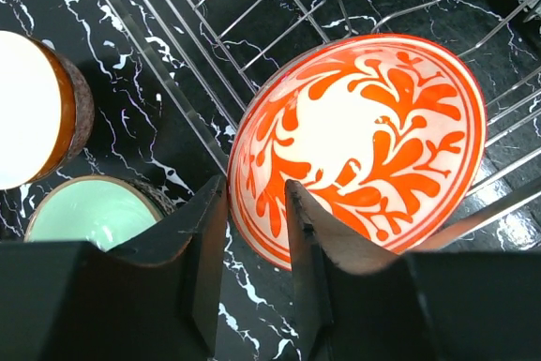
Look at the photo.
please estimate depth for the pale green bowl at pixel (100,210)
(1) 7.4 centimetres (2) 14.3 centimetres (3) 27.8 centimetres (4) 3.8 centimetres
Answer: 3
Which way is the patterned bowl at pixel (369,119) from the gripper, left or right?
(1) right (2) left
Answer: 1
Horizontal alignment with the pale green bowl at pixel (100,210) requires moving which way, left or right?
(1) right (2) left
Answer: 2
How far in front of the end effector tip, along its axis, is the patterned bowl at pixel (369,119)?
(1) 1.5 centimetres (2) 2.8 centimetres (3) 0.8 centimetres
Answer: 2
